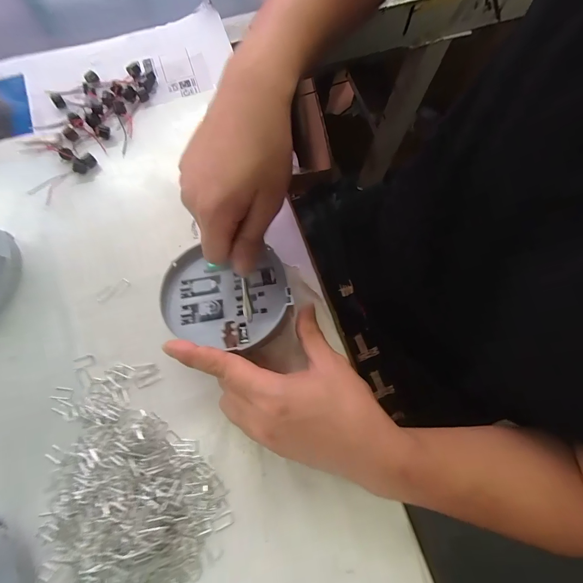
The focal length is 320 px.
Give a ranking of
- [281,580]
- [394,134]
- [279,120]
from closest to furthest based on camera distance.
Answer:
[279,120]
[281,580]
[394,134]

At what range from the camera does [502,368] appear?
0.331 m

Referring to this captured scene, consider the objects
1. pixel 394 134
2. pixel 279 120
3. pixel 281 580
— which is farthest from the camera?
pixel 394 134

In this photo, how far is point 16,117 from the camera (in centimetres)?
33.4

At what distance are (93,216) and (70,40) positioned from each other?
1.860 metres

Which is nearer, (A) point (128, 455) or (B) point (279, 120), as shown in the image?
(B) point (279, 120)

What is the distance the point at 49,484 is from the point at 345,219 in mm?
441

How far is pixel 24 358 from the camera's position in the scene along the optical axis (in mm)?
273

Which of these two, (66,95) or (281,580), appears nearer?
(281,580)

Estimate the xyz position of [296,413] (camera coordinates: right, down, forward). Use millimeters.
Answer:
(3, 77, 206)

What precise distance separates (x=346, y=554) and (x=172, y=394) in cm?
18.1

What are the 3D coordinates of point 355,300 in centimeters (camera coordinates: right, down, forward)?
(8.4, 1.2, 42.3)

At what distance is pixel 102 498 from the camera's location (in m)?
0.234

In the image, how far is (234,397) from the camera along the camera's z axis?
0.228m

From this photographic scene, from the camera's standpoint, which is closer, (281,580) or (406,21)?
(281,580)

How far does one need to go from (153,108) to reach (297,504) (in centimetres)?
39.9

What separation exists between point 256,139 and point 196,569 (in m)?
0.307

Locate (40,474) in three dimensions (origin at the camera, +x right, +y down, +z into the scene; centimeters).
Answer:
(-19.5, 14.2, 25.1)

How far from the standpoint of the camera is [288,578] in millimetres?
237

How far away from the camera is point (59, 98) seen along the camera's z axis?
330 mm

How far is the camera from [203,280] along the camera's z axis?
0.915 ft

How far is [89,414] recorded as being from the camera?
0.261 m

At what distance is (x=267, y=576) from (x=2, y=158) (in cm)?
43.9
